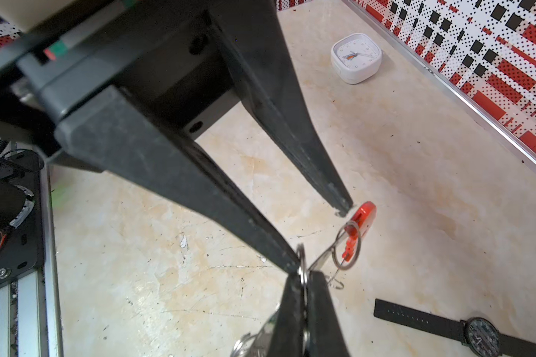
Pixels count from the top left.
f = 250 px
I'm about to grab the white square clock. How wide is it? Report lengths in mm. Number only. 99
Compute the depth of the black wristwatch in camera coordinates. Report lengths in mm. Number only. 310
